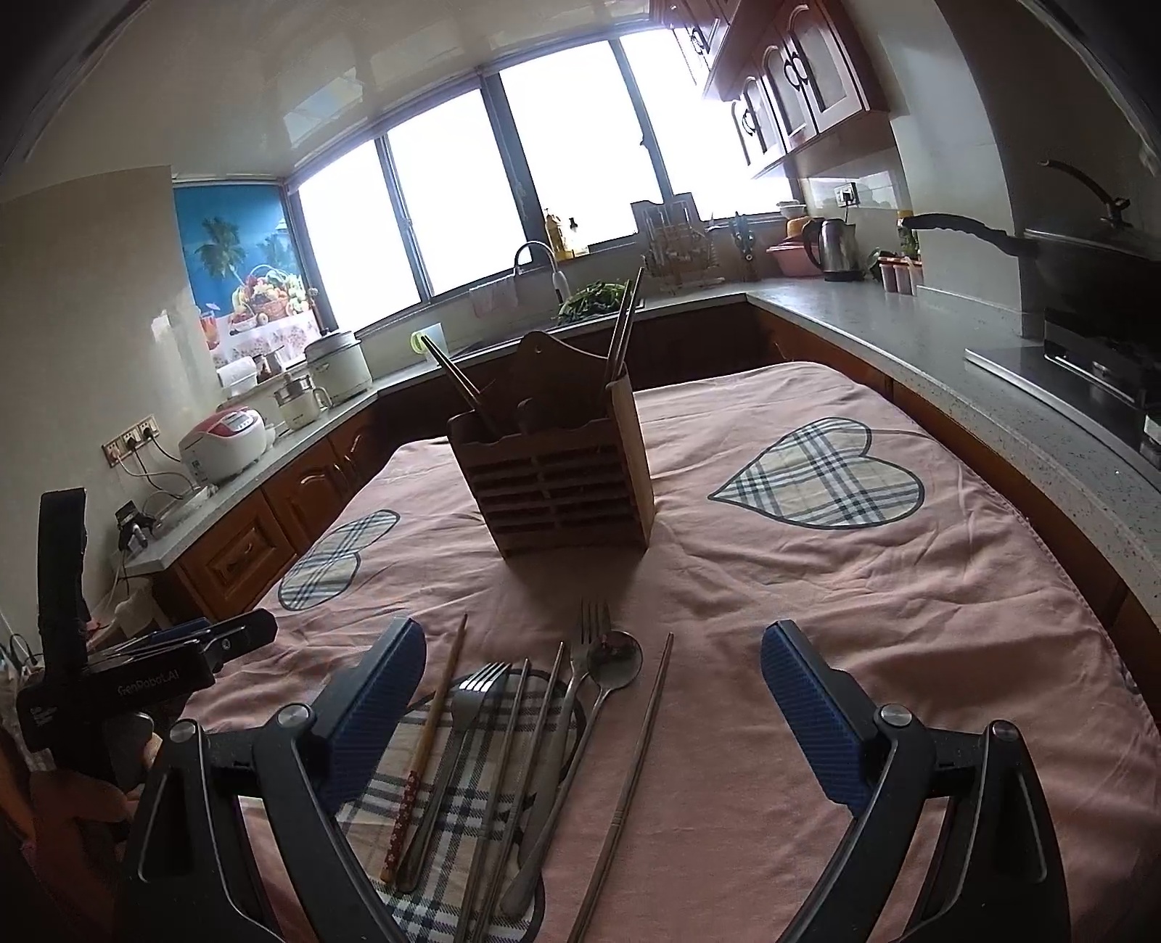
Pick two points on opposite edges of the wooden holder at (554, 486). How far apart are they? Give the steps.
Actual size ≈ 18.9 cm
Edge pixels: (527, 335), (565, 545)
Size in the image = √((565 − 527)² + (545 − 335)²) = 213 px
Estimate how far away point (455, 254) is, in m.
2.02
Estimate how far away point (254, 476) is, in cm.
101.3
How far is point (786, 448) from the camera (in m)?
0.44
